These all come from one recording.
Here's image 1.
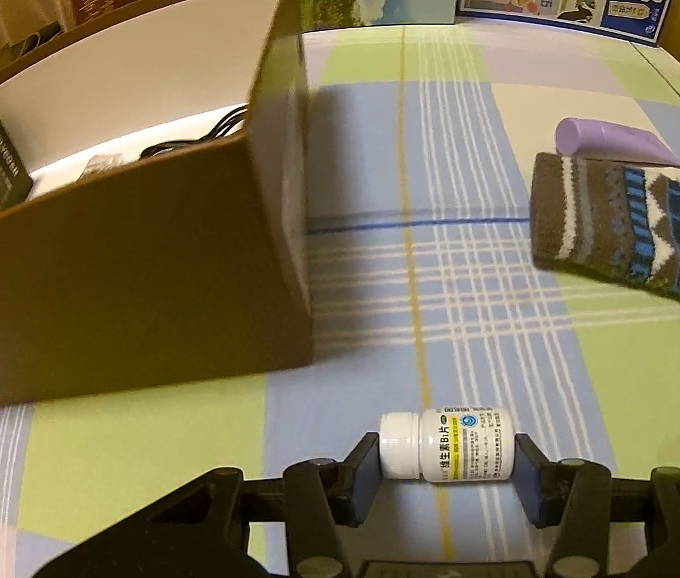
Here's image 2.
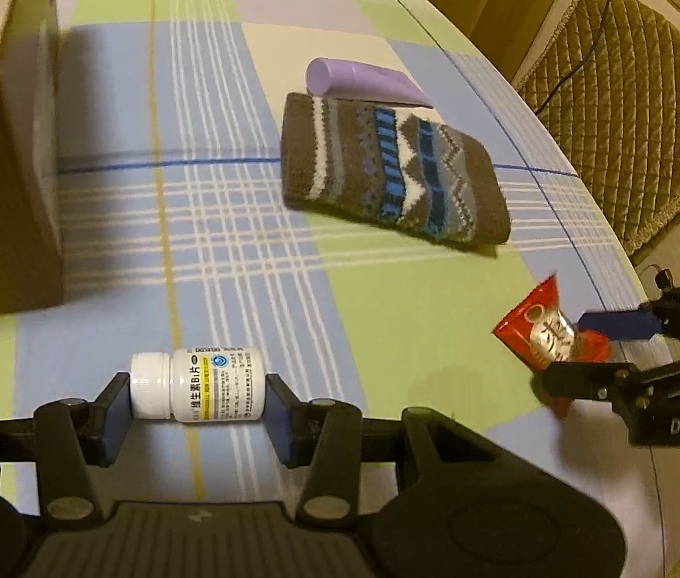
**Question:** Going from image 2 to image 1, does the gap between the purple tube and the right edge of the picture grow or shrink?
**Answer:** shrink

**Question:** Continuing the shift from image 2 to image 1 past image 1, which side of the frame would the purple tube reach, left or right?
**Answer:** right

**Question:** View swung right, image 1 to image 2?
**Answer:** yes

